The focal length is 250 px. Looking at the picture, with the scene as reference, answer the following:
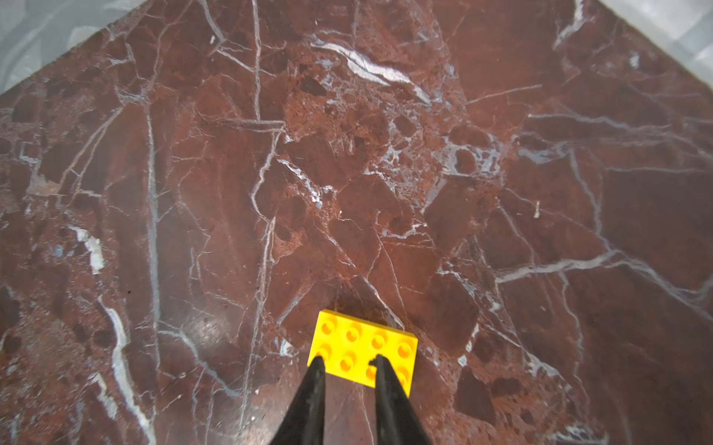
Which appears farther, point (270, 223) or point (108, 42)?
point (108, 42)

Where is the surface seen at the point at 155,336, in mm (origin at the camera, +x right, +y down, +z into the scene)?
(-148, 80, 192)

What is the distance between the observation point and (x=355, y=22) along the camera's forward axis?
9.27 inches

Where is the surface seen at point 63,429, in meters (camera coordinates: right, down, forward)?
(-0.210, 0.142, 0.185)

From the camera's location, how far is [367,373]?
15.3 cm

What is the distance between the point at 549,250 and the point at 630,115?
0.389ft

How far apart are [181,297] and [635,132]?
14.27 inches

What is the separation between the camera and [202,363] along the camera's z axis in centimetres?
18.4

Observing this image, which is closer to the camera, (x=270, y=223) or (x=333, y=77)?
(x=270, y=223)

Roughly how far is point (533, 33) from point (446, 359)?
0.26m

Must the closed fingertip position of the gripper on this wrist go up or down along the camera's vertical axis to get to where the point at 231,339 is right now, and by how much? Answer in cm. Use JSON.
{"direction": "down", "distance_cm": 2.9}

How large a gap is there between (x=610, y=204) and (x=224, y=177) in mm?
294

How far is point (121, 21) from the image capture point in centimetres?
27.1

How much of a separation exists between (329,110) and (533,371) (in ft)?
0.76

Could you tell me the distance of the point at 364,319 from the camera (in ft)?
0.58

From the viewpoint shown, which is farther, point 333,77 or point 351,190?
point 333,77

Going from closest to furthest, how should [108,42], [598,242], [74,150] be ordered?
1. [598,242]
2. [74,150]
3. [108,42]

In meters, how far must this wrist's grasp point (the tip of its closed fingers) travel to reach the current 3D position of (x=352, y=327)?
0.07

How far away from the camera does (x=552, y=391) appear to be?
0.16 meters

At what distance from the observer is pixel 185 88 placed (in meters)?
0.24

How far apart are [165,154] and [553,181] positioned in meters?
0.32

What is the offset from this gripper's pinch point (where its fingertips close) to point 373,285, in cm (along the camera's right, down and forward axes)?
(1.8, -0.9, 8.7)

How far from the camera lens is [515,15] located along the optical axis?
0.22 metres

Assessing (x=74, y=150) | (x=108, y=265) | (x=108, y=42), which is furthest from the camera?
(x=108, y=42)

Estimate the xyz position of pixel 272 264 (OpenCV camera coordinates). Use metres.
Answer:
(-0.058, 0.029, 0.194)

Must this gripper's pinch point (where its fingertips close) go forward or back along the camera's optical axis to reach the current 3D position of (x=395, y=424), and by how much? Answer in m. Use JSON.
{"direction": "back", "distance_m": 0.028}

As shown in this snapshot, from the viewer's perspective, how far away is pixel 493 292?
172 millimetres
